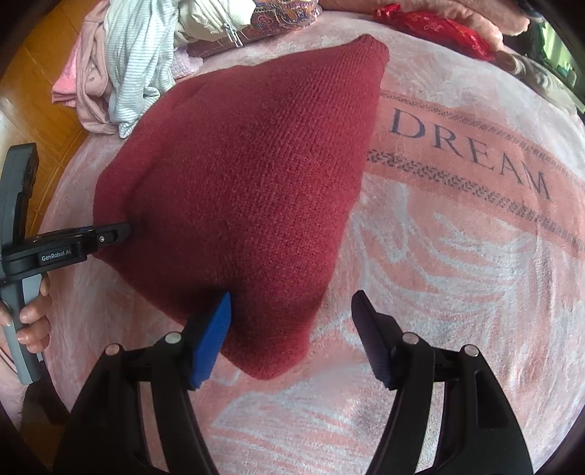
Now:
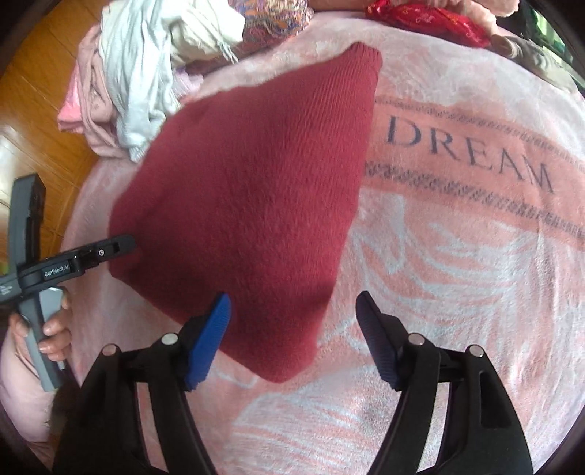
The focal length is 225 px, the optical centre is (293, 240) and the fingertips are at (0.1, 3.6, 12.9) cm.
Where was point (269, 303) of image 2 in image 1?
[258, 283]
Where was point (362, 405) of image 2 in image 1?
[357, 407]
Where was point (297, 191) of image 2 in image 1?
[300, 160]
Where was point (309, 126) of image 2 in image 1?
[316, 99]
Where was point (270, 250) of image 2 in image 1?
[264, 221]
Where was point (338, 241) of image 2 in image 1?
[340, 219]
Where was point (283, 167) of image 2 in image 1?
[286, 134]
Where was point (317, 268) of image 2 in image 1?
[317, 247]
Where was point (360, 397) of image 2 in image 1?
[355, 399]
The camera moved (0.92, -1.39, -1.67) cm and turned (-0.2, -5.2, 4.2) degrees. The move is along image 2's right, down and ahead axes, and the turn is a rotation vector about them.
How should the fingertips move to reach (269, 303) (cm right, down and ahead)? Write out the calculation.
In image 1: (258, 283)
Lens distortion: small
Without the rotation = (258, 283) rotated by (0.2, 5.2, -4.2) degrees = (282, 283)
Disparity in y = 283 - 303 = -20 px
Pixels from centre = 283 - 240 = 43 px
Depth = (focal length * move down - pixels from centre * move ahead) / disparity = (225 * (-1.39) - 43 * (-1.67)) / (-20) = (-312.75 - (-71.81)) / (-20) = -240.94 / (-20) = 12.0 cm
Right of the camera ~ -1.4 cm
Down from the camera ~ 3.5 cm
Offset = (right, down, depth) - fingertips = (-1.4, 3.5, 12.0) - (0.1, 3.6, 12.9) = (-1.5, -0.1, -0.9) cm
Between the fingers? yes
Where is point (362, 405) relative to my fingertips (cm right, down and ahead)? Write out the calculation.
In image 1: (357, 407)
Lens distortion: noticeable, but triangulation still works here
Without the rotation = (357, 407) rotated by (0.2, 5.2, -4.2) degrees = (392, 405)
Disparity in x = 392 - 362 = 30 px
Pixels from centre = 392 - 293 = 99 px
Depth = (focal length * move right - pixels from centre * move ahead) / disparity = (225 * 0.92 - 99 * (-1.67)) / 30 = (207 - (-165.33)) / 30 = 372.33 / 30 = 12.4 cm
Right of the camera ~ 5.0 cm
Down from the camera ~ 11.8 cm
Offset = (right, down, depth) - fingertips = (5.0, 11.8, 12.4) - (0.1, 3.6, 12.9) = (4.9, 8.2, -0.5) cm
Between the fingers? no
